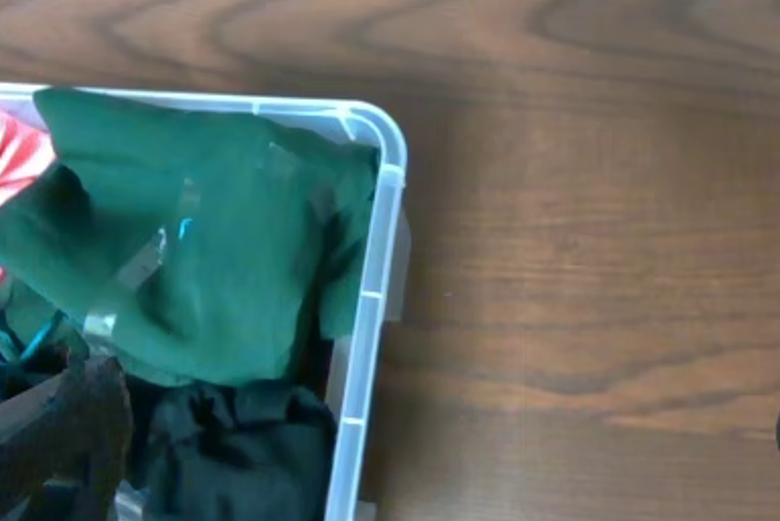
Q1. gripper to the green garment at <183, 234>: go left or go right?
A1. The answer is left.

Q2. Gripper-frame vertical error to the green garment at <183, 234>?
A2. Move the gripper 77 mm down.

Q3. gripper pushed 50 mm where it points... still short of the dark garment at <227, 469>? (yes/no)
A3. Yes

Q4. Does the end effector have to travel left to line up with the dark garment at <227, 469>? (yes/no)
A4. Yes

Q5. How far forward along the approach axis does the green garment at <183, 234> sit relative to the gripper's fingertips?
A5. About 186 mm along the axis.

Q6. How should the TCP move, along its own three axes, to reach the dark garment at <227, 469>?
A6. Shift 91 mm left, 145 mm down and 117 mm forward.

